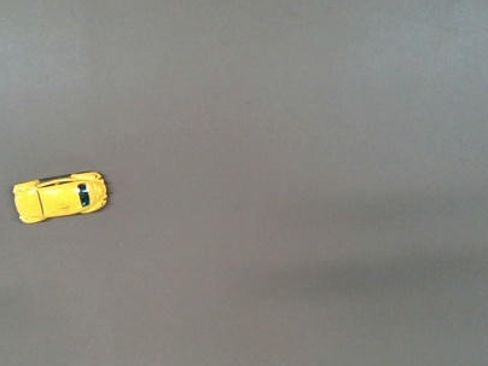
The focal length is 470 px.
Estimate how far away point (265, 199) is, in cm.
54.2
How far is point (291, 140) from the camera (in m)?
0.527
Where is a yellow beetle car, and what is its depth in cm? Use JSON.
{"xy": [80, 192], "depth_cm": 51.6}
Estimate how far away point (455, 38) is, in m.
0.498
